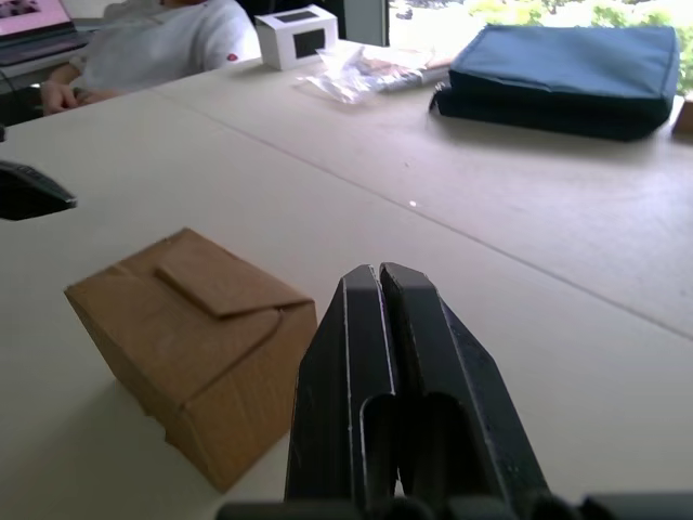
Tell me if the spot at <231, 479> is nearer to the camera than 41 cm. Yes.
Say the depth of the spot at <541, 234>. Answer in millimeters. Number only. 294
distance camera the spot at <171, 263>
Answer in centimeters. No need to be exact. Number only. 20
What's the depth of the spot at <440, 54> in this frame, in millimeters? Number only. 601
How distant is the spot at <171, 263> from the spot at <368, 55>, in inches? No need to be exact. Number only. 22
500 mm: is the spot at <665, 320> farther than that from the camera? No.
